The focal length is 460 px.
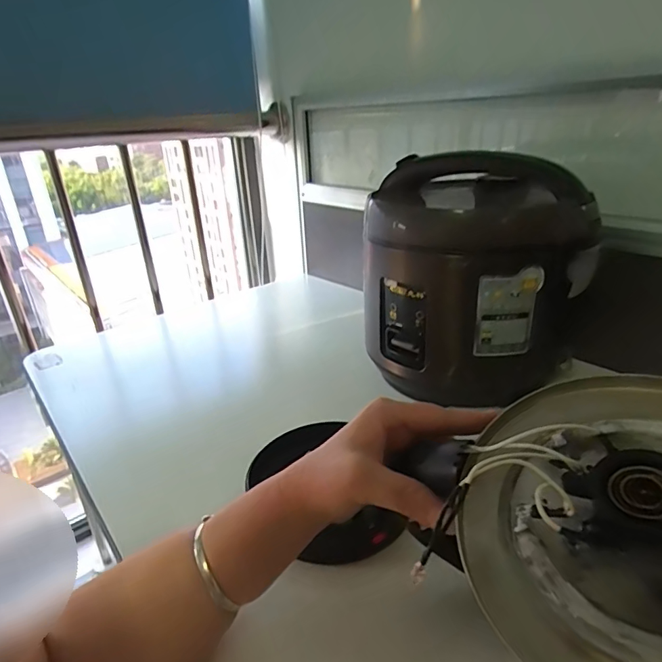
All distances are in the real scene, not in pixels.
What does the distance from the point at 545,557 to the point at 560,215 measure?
358 millimetres

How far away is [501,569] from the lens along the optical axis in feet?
0.681

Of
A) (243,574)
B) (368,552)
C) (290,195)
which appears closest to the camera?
(243,574)

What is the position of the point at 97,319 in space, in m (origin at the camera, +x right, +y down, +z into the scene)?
(-0.498, -0.024, 0.976)

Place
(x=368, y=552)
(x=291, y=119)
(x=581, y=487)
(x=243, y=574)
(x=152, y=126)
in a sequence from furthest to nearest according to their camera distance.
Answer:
(x=291, y=119), (x=152, y=126), (x=368, y=552), (x=243, y=574), (x=581, y=487)

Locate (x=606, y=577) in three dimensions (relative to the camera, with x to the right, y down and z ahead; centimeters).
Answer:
(11.4, 10.2, 19.0)

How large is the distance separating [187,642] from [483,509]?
0.678ft

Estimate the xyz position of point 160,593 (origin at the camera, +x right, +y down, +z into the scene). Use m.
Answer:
(-0.108, 0.167, 0.290)

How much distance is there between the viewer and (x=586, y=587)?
0.191 m

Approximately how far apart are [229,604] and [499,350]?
35.3 cm

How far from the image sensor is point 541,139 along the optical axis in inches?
28.52

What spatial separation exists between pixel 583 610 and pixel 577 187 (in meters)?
0.433

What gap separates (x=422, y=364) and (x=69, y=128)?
69.5 centimetres

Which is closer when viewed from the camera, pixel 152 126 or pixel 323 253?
pixel 152 126

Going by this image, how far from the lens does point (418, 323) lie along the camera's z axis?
0.507 metres

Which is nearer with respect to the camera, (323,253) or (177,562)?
(177,562)

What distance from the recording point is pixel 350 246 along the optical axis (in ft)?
3.398

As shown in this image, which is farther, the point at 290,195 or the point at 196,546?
the point at 290,195

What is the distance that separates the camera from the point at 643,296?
551 mm

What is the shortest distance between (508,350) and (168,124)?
75.1cm

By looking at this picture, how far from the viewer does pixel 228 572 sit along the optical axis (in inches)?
11.37

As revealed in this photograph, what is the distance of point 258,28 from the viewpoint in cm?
99.9

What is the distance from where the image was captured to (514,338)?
0.485 m
